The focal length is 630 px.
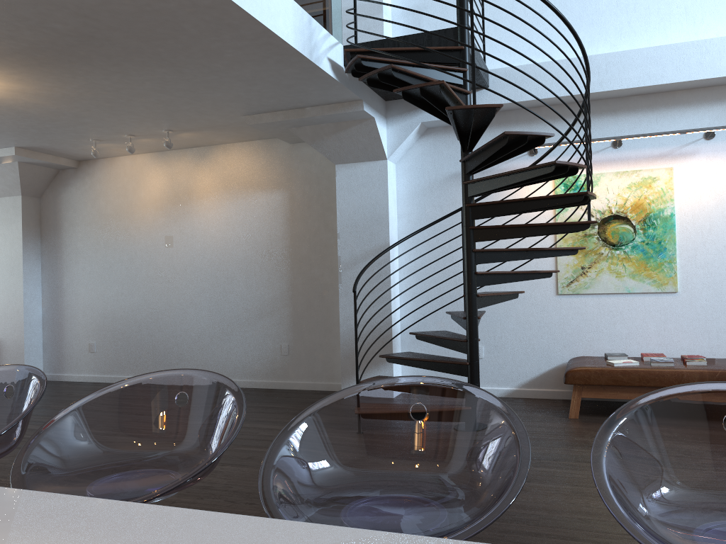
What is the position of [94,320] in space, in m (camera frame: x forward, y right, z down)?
(8.44, -3.60, 0.65)

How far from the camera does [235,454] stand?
462cm

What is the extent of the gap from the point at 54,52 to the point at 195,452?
13.5ft

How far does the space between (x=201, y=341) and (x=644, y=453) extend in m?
7.13

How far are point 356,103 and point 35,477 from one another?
5157 millimetres

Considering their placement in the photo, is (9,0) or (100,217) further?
(100,217)

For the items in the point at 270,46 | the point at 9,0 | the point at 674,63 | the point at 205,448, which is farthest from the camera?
the point at 674,63

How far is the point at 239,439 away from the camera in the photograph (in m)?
5.06

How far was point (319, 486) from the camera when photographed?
4.33 ft

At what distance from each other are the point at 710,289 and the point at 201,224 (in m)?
5.69

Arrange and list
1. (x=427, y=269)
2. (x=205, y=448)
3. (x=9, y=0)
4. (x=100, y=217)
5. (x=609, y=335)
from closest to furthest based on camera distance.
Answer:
1. (x=205, y=448)
2. (x=9, y=0)
3. (x=609, y=335)
4. (x=427, y=269)
5. (x=100, y=217)

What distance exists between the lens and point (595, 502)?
135 inches

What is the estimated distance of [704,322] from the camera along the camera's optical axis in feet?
19.5

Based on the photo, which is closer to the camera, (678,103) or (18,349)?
(678,103)

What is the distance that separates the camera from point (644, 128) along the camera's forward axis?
20.1 ft

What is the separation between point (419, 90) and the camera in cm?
443

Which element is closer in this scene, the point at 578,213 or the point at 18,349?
the point at 578,213

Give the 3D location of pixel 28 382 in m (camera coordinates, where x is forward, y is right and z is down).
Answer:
(1.84, -0.98, 0.32)

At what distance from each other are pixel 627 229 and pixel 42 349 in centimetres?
766

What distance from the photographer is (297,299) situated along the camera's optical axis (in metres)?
7.40

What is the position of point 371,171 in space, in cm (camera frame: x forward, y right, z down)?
(677, 10, -108)

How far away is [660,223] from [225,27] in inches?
172

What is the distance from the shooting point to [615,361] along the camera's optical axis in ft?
18.2
